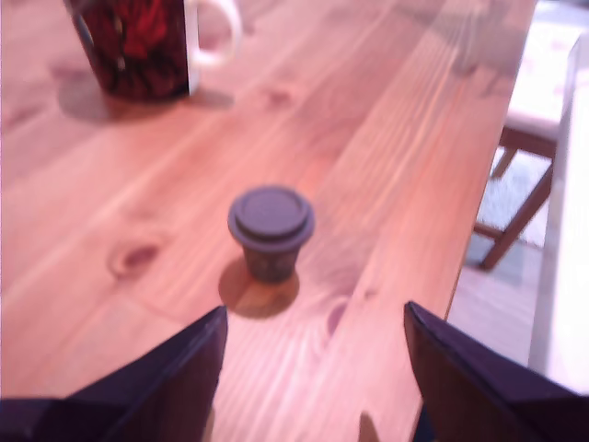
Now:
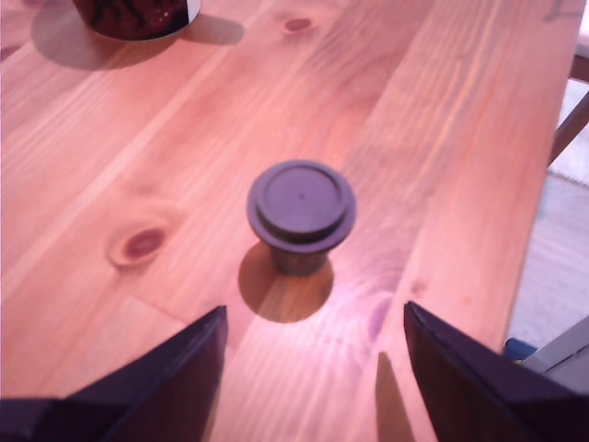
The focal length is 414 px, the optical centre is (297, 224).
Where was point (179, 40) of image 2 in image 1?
[180, 104]
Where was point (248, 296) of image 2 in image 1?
[226, 299]
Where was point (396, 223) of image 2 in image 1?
[353, 245]
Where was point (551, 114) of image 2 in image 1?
[484, 167]
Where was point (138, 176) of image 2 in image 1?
[139, 205]
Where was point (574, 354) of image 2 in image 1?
hidden
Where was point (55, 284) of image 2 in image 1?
[61, 287]
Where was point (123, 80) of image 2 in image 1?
[132, 134]
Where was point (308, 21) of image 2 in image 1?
[287, 95]
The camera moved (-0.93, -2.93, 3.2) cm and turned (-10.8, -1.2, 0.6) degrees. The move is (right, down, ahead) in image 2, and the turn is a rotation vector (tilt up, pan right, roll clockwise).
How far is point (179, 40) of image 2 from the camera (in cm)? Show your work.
Same point in image 1: (180, 104)
Lens distortion: small
Corrected for the turn = (180, 104) rotated by (10.8, 1.2, -0.6) degrees = (179, 16)
Parallax in y = 16 - 40 = -24 px
Pixels from centre = 16 - 224 = -208 px
Depth = (focal length * move down - pixels from centre * move ahead) / parallax = (414 * (-2.93) - (-208) * 3.2) / (-24) = (-1213.02 - (-665.6)) / (-24) = -547.42 / (-24) = 22.8 cm
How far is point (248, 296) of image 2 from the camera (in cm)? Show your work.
Same point in image 1: (226, 299)
Lens distortion: small
Corrected for the turn = (226, 299) rotated by (10.8, 1.2, -0.6) degrees = (236, 221)
Parallax in y = 221 - 296 = -75 px
Pixels from centre = 221 - 224 = -3 px
Depth = (focal length * move down - pixels from centre * move ahead) / parallax = (414 * (-2.93) - (-3) * 3.2) / (-75) = (-1213.02 - (-9.6)) / (-75) = -1203.42 / (-75) = 16.0 cm
